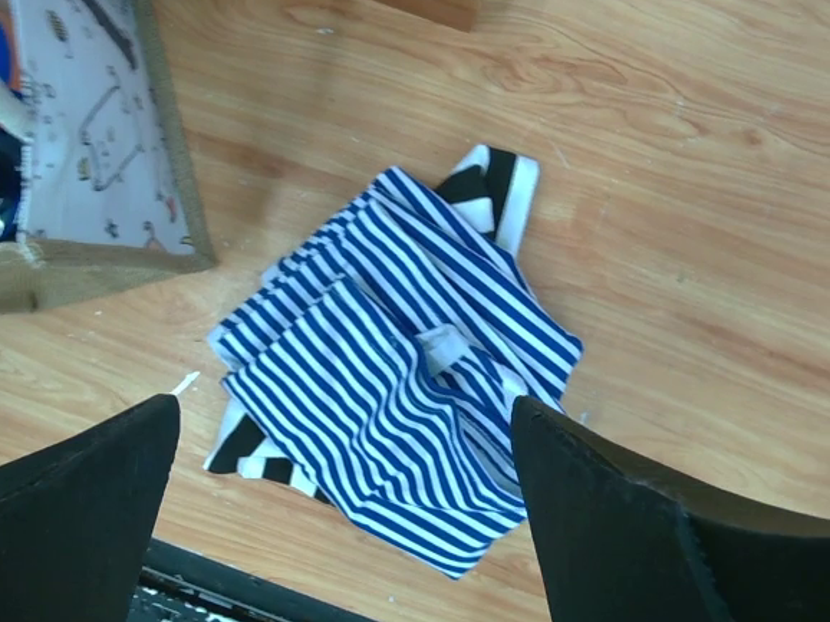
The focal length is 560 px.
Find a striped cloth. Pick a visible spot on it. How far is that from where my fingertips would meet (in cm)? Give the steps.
Where the fingertips would meet: pixel (342, 410), depth ≈ 14.9 cm
Striped cloth: pixel (397, 434), depth ≈ 30.6 cm
Forward = object depth - fingertip depth = 30.6 - 14.9 = 15.7 cm
Right of the fingertips ≈ 2.3 cm
Down from the fingertips ≈ 3.4 cm
Distance = √(forward² + right² + down²) = √(15.7² + 2.3² + 3.4²) = 16.2 cm
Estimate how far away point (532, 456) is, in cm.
13.1
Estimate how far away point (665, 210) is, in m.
0.330
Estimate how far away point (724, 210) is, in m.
0.327
